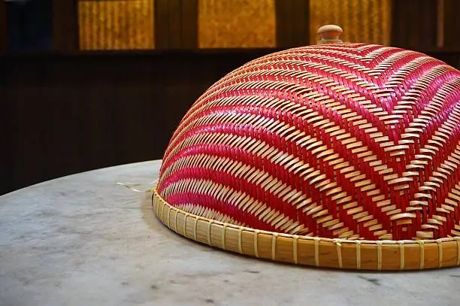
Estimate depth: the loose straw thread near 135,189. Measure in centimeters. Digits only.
95.8
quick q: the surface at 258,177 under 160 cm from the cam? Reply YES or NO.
YES
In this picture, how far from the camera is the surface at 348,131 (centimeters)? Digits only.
70.4
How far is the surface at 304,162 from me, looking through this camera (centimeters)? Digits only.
70.1
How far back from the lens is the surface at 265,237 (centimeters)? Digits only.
69.2
